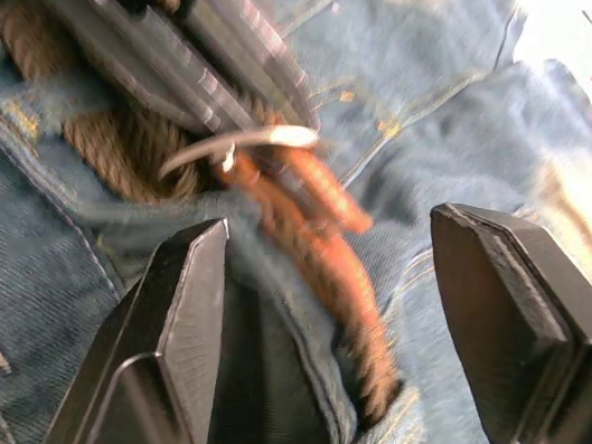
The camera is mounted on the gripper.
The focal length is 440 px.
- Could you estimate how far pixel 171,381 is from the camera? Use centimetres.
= 6
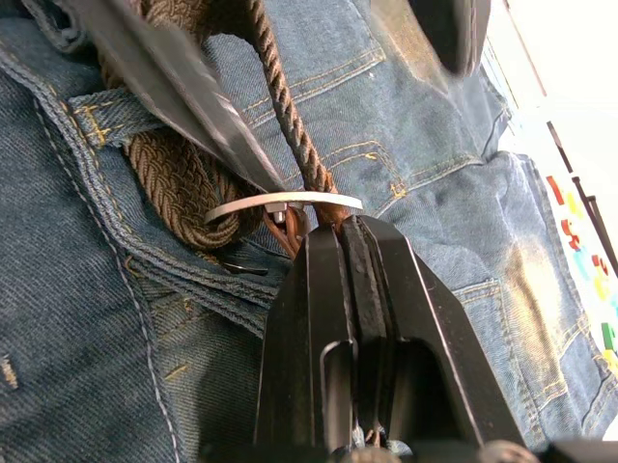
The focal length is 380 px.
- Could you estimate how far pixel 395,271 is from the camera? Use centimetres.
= 7
